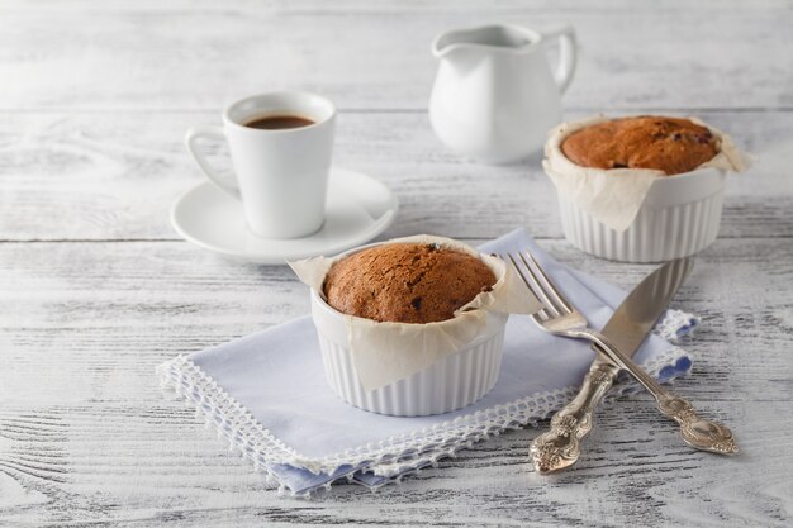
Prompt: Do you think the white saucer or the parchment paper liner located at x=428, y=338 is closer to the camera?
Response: parchment paper liner

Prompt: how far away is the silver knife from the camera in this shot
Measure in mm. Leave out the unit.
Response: 747

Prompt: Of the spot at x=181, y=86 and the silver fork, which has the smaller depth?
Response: silver fork

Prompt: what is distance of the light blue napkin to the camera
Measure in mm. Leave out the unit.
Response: 703

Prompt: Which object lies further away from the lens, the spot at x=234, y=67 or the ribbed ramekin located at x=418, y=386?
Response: spot at x=234, y=67

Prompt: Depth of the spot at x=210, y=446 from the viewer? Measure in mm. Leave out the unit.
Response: 714

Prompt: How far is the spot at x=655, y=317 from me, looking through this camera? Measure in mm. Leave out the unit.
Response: 791

